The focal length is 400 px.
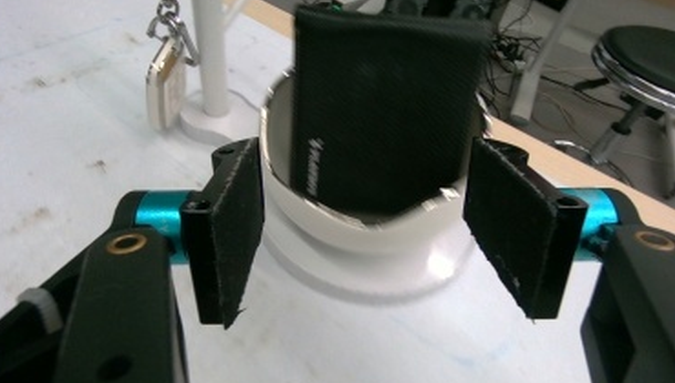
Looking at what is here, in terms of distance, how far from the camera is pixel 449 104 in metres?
0.204

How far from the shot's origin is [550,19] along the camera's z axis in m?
2.266

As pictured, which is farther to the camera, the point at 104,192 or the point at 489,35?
the point at 104,192

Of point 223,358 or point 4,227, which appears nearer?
point 223,358

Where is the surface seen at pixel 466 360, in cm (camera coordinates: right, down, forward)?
(7.5, 9.9, 23.3)

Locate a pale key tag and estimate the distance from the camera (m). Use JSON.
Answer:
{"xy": [166, 84], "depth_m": 0.288}

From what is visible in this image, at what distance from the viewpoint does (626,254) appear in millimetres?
66

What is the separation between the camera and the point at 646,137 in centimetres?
157.0

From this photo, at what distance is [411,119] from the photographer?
209 mm

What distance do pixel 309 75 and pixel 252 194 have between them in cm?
12.4

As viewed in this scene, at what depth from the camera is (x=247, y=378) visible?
0.208 metres

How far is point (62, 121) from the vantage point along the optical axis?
31.1 cm

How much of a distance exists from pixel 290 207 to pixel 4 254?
17.7cm

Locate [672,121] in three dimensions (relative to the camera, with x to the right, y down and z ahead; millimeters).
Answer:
(1293, -271, 1532)

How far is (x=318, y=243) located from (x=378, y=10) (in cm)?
167.2

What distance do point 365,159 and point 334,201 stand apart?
1.26 inches

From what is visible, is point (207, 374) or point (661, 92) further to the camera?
point (661, 92)

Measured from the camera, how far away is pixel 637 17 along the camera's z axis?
1458 millimetres

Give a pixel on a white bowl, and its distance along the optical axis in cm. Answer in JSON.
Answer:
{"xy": [358, 232], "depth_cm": 20.1}

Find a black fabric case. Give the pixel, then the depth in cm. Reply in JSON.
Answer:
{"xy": [385, 108], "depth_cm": 20.8}

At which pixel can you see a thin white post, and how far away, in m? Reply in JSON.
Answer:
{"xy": [207, 44], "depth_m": 0.277}
